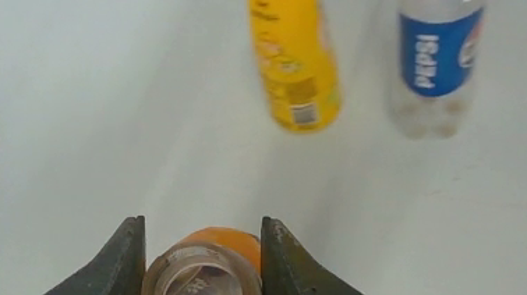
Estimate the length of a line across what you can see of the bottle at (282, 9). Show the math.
Real span ≈ 5.2 cm
Endpoints: (249, 17), (320, 1)
Span in pixels = √((320 − 249)² + (17 − 1)²) = 73 px
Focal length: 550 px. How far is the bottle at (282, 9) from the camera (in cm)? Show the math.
Distance from the camera = focal length × real span / span in pixels = 550 × 5.2 / 73 = 39.2 cm
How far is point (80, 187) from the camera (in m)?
0.543
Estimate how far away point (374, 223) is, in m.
0.442
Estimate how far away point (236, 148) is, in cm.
51.7
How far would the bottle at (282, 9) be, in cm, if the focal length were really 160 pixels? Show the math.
Distance from the camera = focal length × real span / span in pixels = 160 × 5.2 / 73 = 11.4 cm
